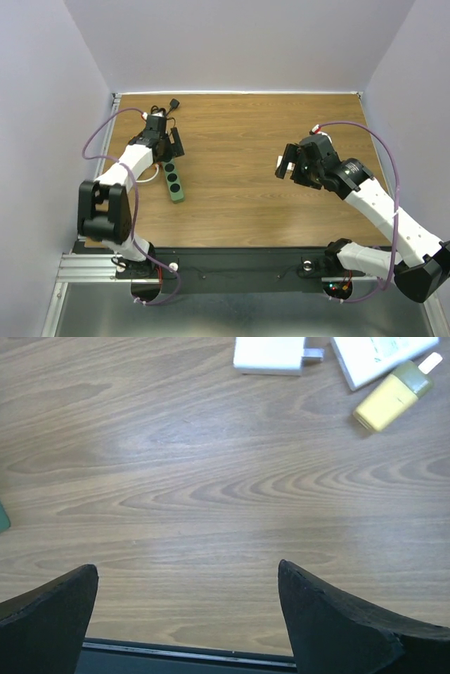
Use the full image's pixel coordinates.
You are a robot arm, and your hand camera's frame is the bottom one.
Does the end effector have to travel left to line up with the yellow bottle located at (390, 396)? no
Approach-axis distance from fingertips to the yellow bottle located at (390, 396), please. Answer in cm. 13.5 cm in the pointing direction.
Operator question: is the white plug located at (269, 354) to the gripper's left in this view? no
